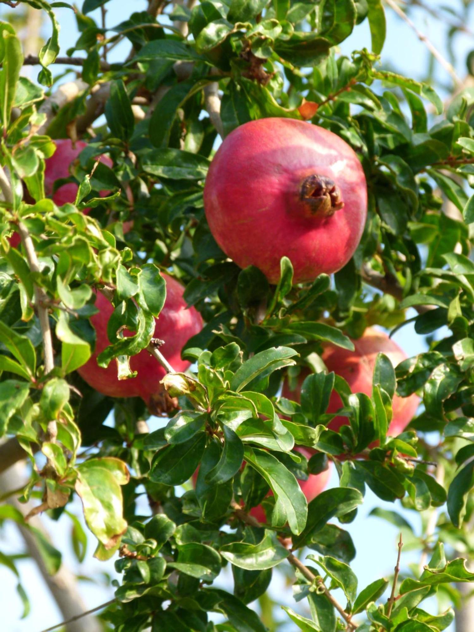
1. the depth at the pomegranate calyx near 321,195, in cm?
72.6cm.
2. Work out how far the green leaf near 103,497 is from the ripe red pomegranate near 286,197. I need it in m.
0.243m.
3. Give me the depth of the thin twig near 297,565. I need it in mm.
716mm.
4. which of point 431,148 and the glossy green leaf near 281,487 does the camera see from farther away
Point 431,148.
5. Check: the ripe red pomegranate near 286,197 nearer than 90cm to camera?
Yes.
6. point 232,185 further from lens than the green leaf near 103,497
Yes.
